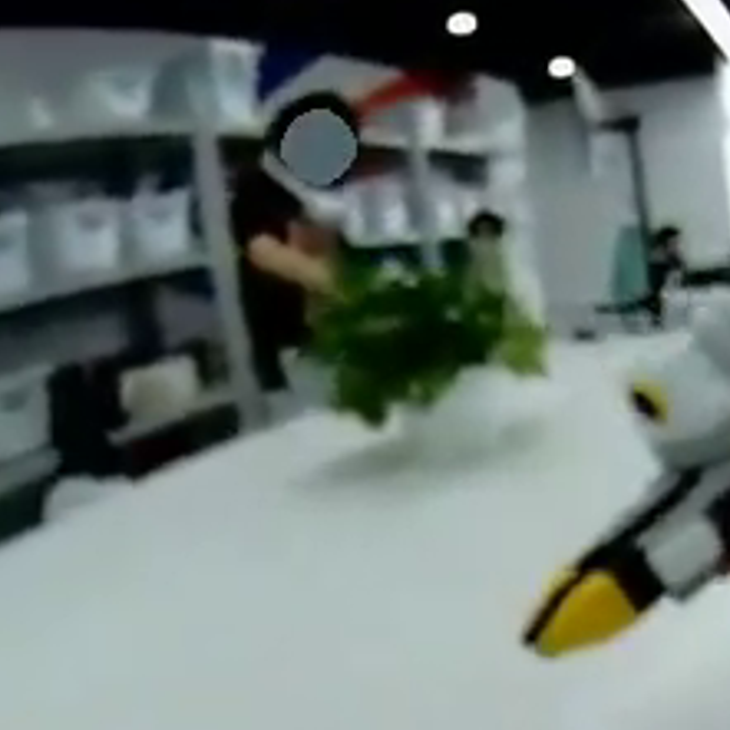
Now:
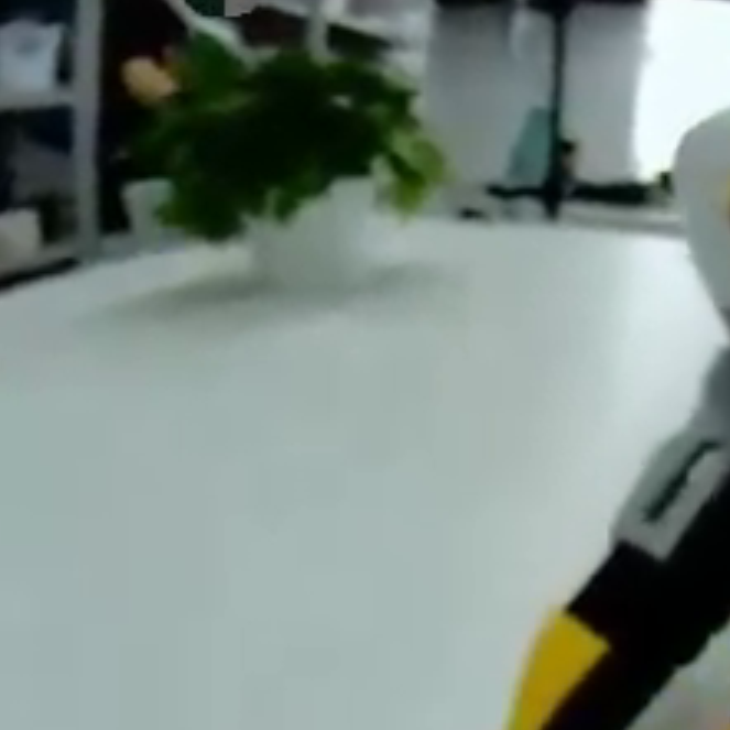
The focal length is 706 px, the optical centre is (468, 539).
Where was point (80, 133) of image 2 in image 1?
[221, 287]
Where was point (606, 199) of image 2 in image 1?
[710, 282]
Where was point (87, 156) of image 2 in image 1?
[231, 308]
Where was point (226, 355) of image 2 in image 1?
[400, 527]
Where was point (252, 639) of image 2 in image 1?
[441, 708]
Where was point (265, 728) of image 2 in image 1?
out of view
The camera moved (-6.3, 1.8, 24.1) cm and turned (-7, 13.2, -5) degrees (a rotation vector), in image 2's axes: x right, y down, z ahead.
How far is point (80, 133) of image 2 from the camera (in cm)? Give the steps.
In image 1: (221, 287)
Lens distortion: too large to triangulate
Estimated depth ≈ 169.8 cm
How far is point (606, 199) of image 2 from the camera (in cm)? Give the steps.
In image 1: (710, 282)
Lens distortion: too large to triangulate
Estimated depth ≈ 337.2 cm
